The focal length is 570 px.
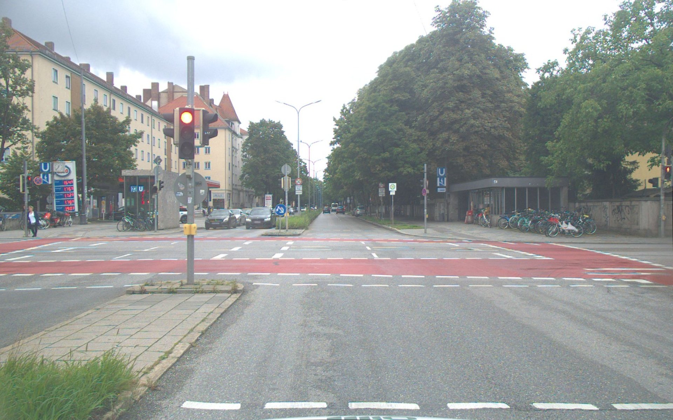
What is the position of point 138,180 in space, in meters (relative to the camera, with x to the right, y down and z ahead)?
(-13.53, -1.64, 37.57)

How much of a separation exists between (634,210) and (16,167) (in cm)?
4958

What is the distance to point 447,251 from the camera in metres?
19.4

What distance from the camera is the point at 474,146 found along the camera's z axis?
1857 inches

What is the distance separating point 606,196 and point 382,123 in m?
19.6

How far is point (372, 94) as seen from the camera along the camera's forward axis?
54.2m

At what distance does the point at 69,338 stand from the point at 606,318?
6986 millimetres

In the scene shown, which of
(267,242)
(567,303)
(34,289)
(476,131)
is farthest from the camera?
(476,131)

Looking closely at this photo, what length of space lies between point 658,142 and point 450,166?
22.7m

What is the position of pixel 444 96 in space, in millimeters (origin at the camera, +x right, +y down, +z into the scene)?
(8705, -8844, 47770)

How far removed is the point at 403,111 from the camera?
192 feet

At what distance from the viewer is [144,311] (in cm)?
790

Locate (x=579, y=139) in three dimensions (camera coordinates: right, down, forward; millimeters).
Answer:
(12263, -3289, 29184)

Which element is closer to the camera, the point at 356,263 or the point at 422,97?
the point at 356,263

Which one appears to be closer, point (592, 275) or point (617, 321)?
point (617, 321)

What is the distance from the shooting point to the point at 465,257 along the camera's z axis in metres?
17.2

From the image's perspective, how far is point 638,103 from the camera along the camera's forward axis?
2568 centimetres

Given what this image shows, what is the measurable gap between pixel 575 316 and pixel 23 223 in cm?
3200

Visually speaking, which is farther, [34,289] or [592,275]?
[592,275]

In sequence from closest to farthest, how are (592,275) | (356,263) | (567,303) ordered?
(567,303) < (592,275) < (356,263)

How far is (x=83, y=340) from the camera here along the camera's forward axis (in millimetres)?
6211

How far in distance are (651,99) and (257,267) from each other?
26.9 meters

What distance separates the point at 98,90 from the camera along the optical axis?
72.2 meters
